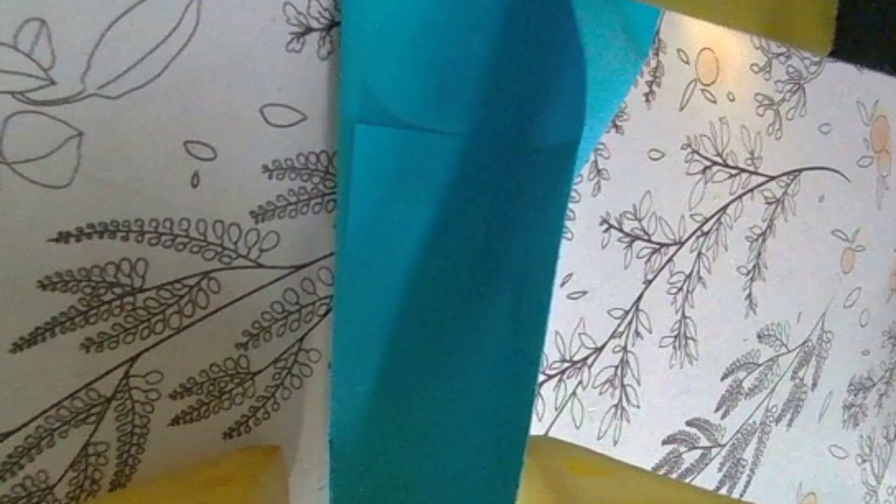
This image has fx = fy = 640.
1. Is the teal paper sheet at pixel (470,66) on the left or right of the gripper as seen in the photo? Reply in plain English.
Pretty sure it's right.
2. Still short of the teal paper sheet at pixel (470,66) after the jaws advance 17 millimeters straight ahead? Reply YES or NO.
YES
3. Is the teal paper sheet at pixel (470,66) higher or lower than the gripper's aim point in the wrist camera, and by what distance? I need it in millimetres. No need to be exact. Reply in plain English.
Roughly 51 millimeters up.
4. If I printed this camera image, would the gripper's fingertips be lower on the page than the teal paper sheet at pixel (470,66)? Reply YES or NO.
YES.
